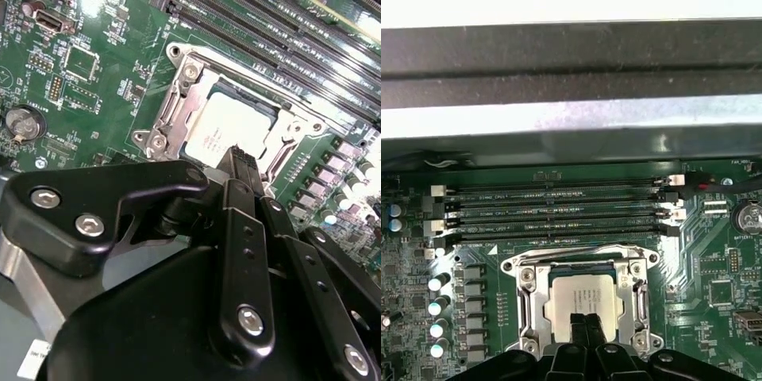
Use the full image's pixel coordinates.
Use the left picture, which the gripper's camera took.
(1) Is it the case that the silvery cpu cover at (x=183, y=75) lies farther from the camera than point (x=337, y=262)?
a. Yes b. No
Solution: a. Yes
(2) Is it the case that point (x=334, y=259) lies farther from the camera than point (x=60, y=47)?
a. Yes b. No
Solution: b. No
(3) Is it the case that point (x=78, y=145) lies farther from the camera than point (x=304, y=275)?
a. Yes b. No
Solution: a. Yes
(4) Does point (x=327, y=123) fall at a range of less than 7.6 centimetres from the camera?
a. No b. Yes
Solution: a. No
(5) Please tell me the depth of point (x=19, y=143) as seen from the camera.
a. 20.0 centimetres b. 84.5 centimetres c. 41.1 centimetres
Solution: a. 20.0 centimetres
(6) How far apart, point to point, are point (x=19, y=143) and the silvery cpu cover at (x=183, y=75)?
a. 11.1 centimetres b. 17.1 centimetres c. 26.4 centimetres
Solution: a. 11.1 centimetres
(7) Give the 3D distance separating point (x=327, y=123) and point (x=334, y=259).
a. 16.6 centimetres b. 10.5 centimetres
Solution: b. 10.5 centimetres
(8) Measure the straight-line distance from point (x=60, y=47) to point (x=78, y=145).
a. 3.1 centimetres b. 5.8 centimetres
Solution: b. 5.8 centimetres
